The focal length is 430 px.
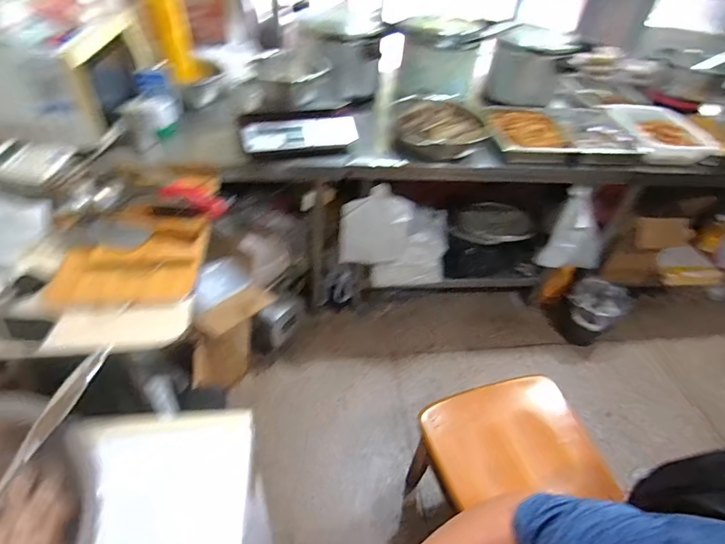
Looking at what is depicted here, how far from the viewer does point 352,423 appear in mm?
1648

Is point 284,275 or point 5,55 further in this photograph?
point 284,275

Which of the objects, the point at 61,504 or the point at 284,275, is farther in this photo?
the point at 284,275

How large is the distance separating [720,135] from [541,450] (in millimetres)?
1433

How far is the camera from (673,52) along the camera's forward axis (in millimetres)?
1884

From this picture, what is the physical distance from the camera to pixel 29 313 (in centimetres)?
90.2

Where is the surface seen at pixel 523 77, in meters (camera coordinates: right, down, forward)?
(0.698, -0.841, 1.794)

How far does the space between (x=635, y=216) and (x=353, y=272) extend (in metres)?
1.26

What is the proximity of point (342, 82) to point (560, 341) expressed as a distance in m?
1.48

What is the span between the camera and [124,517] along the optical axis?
533 millimetres

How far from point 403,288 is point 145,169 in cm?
116.5

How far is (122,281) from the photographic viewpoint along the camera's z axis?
98.8 centimetres

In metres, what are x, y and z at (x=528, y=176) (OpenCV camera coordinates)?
(0.598, -0.344, 1.500)

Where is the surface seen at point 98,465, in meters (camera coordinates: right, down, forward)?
(-0.332, 0.244, 0.556)

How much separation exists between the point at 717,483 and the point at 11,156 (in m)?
1.63

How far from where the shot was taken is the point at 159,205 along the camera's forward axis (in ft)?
3.73

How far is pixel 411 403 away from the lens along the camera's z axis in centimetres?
171.8

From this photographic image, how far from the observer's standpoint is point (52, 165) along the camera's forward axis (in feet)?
3.62

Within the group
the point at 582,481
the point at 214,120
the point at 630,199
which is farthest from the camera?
the point at 630,199

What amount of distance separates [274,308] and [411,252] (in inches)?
23.79

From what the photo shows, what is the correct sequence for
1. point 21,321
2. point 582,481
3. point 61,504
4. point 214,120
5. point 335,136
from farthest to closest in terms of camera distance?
point 214,120 > point 335,136 > point 582,481 > point 21,321 > point 61,504

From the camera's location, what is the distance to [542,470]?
1088 millimetres

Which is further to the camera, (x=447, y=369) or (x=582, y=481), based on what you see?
(x=447, y=369)
